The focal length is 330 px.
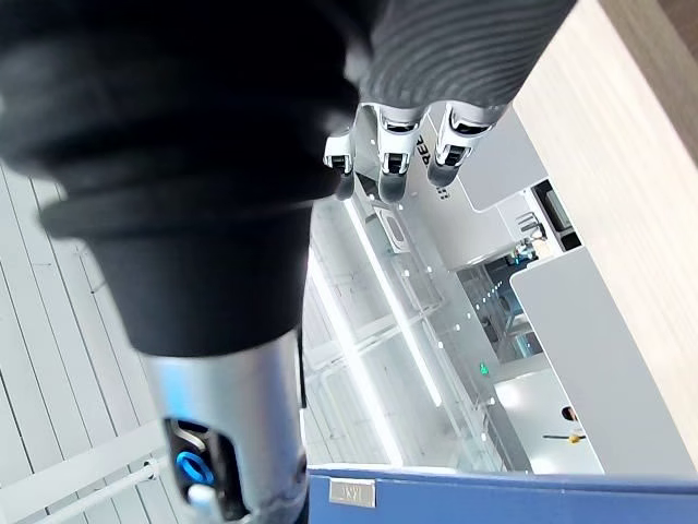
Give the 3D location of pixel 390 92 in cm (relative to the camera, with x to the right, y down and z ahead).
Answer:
(1.4, -5.0, 9.0)

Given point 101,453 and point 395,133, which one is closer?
point 395,133

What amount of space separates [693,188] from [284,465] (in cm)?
20.9

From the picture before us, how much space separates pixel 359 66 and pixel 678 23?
175mm

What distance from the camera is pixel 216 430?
0.06m

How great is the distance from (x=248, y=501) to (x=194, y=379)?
3.0 cm

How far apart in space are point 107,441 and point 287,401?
2073mm

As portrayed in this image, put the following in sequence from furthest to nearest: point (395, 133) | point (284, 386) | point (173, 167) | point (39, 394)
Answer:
1. point (39, 394)
2. point (395, 133)
3. point (284, 386)
4. point (173, 167)

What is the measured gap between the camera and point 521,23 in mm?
69

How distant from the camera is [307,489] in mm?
77

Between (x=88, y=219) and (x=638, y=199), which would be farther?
(x=638, y=199)

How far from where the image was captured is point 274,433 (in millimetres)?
68

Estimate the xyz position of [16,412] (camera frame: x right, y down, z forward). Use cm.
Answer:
(-141.6, 59.9, 141.7)

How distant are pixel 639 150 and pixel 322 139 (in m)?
0.19

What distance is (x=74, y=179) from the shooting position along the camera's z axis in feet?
0.17

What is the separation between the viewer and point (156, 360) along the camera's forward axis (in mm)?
65

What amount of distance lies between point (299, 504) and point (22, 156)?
0.283ft

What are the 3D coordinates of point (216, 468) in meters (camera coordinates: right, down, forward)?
(-0.025, 0.039, 0.067)

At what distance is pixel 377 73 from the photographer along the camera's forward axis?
8.2cm

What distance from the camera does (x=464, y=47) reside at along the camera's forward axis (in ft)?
0.24

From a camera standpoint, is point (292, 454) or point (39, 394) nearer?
point (292, 454)

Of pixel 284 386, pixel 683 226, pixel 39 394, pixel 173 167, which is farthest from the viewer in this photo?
pixel 39 394

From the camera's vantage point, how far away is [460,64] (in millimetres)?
81
